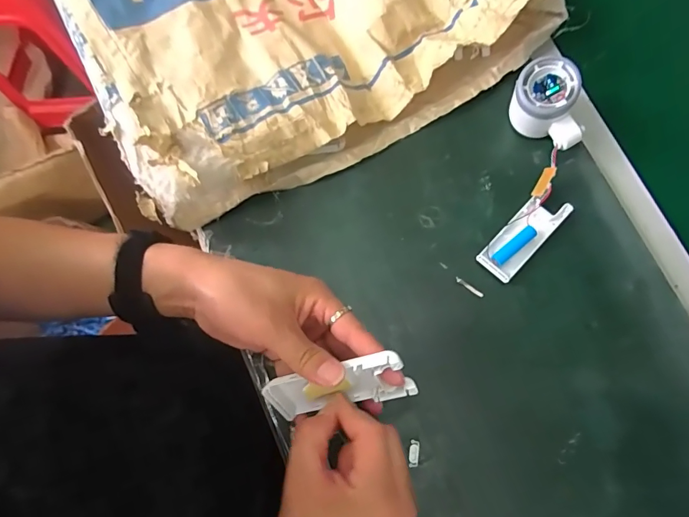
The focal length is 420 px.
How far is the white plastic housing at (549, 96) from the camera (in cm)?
41.3
